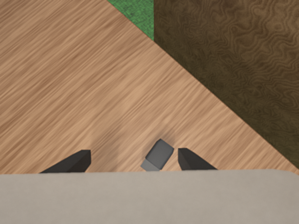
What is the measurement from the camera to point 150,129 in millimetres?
246

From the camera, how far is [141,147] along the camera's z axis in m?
0.24

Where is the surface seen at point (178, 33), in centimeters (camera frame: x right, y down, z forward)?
(12.6, -34.2, 77.1)

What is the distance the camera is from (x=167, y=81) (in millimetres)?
260

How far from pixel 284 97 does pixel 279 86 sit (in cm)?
4.9

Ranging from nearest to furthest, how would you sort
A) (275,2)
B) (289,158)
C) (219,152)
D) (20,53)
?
1. (219,152)
2. (20,53)
3. (275,2)
4. (289,158)

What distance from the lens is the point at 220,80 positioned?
79.8 cm

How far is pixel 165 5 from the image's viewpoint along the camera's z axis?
2.308 feet

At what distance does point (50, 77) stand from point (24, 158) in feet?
0.39

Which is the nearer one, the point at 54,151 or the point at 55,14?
the point at 54,151

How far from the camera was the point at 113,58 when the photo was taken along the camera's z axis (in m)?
0.27

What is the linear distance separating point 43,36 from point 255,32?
1.701ft

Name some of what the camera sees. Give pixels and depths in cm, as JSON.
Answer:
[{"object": "plug", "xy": [157, 156], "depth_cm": 22.7}]

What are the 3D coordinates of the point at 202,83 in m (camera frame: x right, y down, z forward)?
(0.280, -0.152, 0.942)

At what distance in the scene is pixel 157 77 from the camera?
0.26m

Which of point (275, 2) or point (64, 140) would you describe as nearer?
point (64, 140)

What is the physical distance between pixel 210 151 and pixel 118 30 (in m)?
0.23

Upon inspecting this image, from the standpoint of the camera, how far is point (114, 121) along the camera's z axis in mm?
250
